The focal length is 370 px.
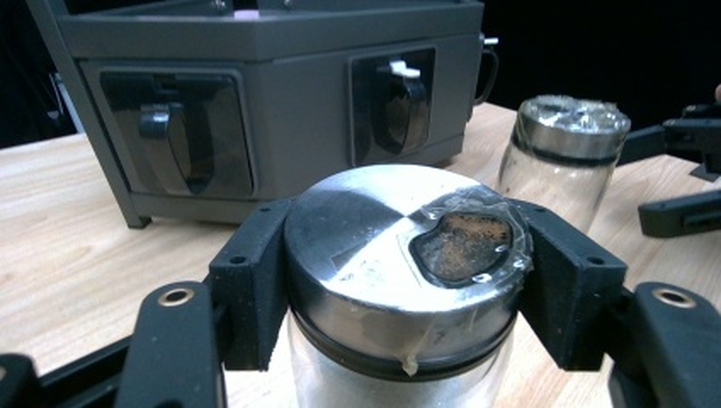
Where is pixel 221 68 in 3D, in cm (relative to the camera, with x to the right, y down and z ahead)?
(-5.9, -5.8, 15.6)

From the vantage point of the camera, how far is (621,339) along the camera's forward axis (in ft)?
0.208

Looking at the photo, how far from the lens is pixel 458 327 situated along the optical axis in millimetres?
65

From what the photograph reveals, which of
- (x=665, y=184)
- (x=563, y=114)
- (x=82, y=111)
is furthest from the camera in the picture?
(x=665, y=184)

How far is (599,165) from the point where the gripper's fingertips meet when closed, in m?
0.090

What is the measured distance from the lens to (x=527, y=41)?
3.179 feet

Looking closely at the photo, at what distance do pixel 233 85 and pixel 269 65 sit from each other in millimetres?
18

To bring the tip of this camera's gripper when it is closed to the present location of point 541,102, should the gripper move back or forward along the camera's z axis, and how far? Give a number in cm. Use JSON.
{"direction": "forward", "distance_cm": 4.4}

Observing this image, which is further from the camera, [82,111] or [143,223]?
[143,223]

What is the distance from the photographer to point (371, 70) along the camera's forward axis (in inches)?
7.56

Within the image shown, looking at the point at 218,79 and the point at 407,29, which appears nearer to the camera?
the point at 218,79

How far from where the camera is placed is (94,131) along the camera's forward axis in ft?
0.605

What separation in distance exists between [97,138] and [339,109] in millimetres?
123

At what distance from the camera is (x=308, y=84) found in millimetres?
172

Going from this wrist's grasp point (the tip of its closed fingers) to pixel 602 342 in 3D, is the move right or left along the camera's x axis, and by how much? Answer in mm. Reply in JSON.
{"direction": "right", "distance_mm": 36}

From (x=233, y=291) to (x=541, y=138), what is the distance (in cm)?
12.7

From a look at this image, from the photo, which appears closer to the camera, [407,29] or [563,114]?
[563,114]

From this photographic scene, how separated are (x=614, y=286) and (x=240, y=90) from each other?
14.8 centimetres

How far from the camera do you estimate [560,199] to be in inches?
6.04

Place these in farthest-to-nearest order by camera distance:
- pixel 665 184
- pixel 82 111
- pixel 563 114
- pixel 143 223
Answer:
pixel 665 184, pixel 143 223, pixel 82 111, pixel 563 114

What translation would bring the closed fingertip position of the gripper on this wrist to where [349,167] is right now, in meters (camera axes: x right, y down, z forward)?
(-0.016, -0.029, 0.099)

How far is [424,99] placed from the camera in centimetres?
20.4

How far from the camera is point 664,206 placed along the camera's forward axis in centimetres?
14.2

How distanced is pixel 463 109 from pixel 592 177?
135 millimetres

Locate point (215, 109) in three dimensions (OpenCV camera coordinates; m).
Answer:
(-0.065, -0.042, 0.163)

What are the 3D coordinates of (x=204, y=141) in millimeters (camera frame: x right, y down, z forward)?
(-73, -29, 172)

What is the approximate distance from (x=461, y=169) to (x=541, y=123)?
142 millimetres
